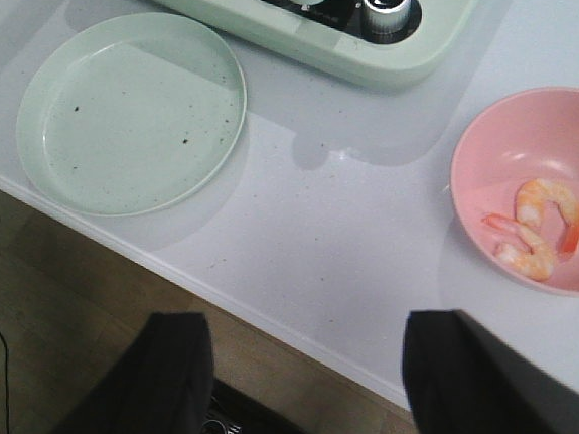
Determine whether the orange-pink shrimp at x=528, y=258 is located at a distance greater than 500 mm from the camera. no
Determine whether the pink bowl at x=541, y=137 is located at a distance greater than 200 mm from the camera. yes
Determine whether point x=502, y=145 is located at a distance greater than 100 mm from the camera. yes
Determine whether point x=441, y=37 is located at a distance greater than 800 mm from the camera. no
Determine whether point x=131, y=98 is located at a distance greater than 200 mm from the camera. yes
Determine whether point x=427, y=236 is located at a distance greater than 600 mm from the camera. no
